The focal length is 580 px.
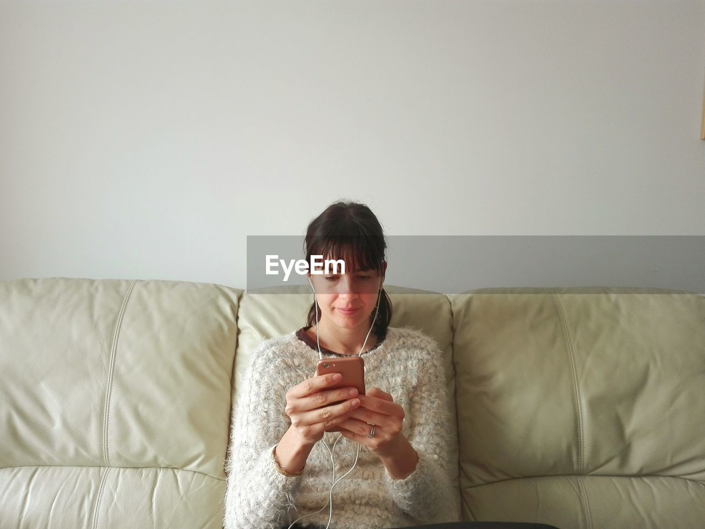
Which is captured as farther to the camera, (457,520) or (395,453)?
(457,520)

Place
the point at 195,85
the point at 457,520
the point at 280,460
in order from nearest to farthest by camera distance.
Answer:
1. the point at 280,460
2. the point at 457,520
3. the point at 195,85

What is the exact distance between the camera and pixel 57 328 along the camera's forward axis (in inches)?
54.1

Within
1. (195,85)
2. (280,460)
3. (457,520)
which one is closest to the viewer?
(280,460)

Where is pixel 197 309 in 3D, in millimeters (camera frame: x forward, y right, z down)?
(1446, -388, 112)

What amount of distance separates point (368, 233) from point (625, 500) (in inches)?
32.9

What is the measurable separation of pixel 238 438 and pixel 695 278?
4.70ft

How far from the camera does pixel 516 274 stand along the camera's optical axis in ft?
5.64

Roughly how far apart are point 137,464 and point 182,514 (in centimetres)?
16

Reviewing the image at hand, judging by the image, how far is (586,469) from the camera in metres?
1.33

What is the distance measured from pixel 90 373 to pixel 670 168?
5.52 feet

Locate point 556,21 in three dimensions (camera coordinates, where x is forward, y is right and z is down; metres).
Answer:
(1.67, 0.59, -0.70)

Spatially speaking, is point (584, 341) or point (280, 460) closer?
point (280, 460)

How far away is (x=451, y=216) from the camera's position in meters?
1.70

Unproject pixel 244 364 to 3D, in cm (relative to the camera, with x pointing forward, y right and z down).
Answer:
(142, -27, 25)

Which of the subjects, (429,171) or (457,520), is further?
(429,171)

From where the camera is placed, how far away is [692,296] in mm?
1497

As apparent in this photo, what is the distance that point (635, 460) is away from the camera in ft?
4.34

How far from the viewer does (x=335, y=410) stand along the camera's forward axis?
963 mm

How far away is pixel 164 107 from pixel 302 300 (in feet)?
2.30

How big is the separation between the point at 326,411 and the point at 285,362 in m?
0.26

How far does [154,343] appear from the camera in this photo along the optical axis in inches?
54.4

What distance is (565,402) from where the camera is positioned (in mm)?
1342
